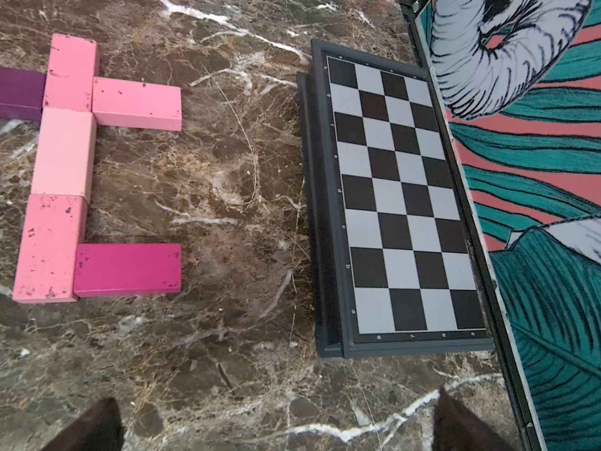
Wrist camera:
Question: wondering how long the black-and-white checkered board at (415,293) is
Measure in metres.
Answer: 0.221 m.

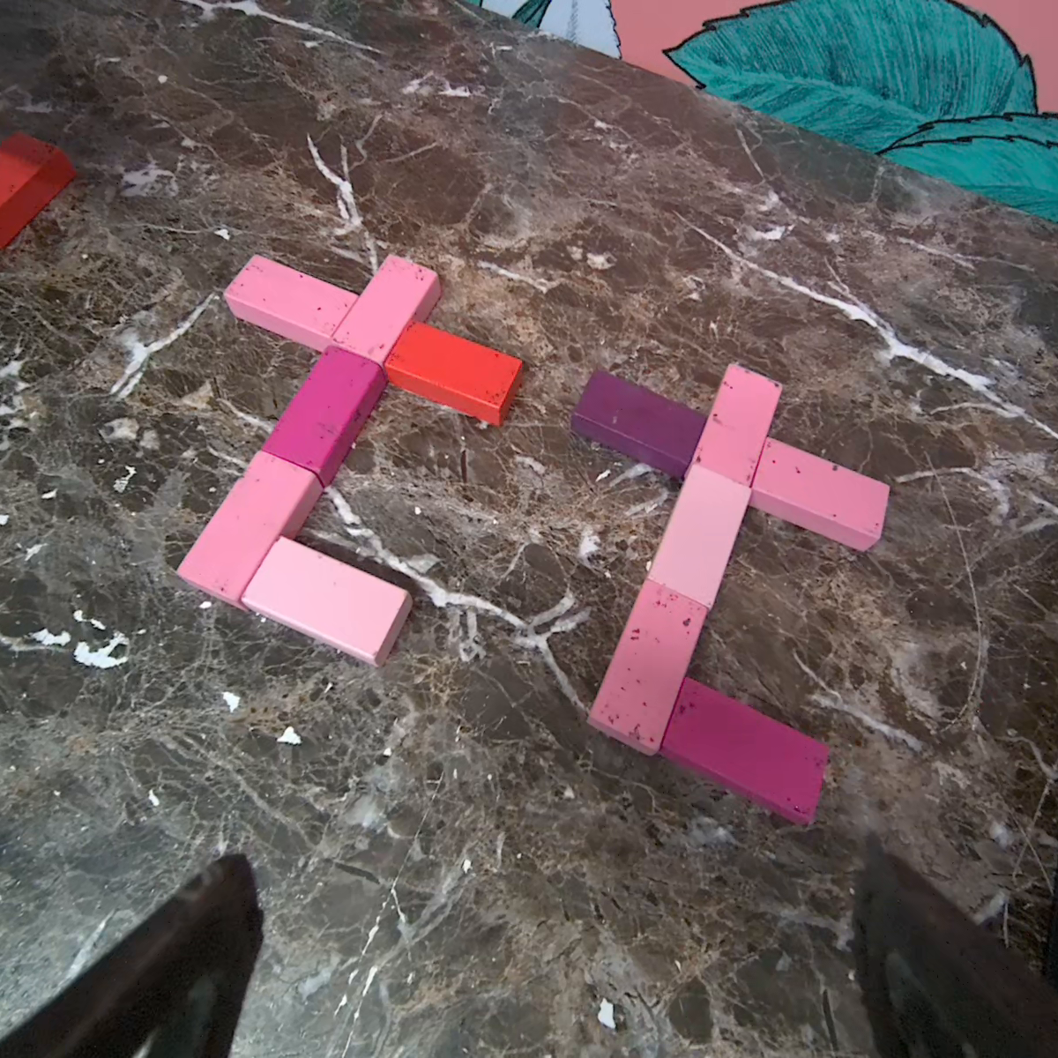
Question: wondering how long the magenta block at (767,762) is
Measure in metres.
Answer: 0.061 m.

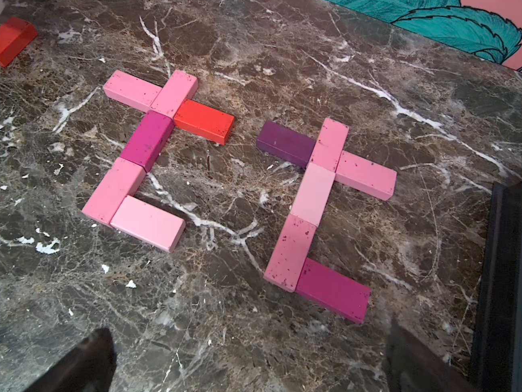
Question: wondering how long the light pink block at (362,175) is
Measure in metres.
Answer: 0.061 m.

